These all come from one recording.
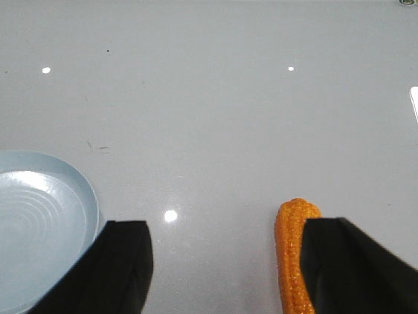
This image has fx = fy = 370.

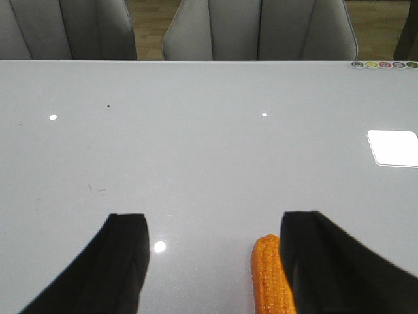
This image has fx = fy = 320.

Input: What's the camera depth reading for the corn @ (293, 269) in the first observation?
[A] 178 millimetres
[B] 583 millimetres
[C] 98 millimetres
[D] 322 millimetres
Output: D
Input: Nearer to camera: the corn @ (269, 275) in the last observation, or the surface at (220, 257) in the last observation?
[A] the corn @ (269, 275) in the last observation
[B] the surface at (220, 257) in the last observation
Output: A
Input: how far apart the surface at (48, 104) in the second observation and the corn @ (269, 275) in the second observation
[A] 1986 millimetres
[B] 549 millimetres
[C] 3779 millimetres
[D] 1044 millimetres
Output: B
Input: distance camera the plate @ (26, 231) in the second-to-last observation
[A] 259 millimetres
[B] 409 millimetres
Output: B
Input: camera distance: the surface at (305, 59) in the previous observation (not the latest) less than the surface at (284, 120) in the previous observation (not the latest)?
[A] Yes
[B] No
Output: B
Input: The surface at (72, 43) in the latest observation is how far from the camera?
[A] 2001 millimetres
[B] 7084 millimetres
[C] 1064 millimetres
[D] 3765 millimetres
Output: C
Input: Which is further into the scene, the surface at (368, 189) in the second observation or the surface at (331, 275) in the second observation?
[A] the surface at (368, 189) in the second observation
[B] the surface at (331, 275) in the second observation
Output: A
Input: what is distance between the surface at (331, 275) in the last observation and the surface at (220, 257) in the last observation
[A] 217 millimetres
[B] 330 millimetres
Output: B
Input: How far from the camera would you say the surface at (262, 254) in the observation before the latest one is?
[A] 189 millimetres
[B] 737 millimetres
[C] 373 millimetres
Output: C
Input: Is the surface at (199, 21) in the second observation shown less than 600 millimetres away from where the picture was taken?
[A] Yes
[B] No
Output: B
